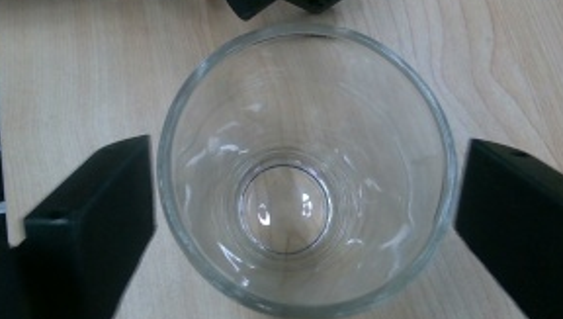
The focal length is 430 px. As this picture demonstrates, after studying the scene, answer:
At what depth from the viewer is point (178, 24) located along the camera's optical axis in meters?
0.215

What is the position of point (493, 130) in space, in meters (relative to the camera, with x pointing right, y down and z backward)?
(0.102, -0.014, -0.208)

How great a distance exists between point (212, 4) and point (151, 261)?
131 mm

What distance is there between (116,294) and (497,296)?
171mm

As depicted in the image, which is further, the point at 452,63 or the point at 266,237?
the point at 452,63

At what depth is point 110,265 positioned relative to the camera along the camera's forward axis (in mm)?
76

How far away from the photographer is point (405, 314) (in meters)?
0.188

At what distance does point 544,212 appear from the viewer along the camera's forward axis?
7.7 cm

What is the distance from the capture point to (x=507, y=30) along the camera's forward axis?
0.720 ft

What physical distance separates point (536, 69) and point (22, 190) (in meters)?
0.257

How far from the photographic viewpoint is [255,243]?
0.629 feet

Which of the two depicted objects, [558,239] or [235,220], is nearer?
[558,239]

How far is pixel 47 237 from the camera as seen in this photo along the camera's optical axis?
6.3 cm

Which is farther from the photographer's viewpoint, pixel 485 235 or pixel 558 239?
pixel 485 235

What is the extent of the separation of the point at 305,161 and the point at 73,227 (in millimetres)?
142

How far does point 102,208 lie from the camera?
72 mm

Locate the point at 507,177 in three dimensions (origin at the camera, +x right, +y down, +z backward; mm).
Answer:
(45, 3, -87)
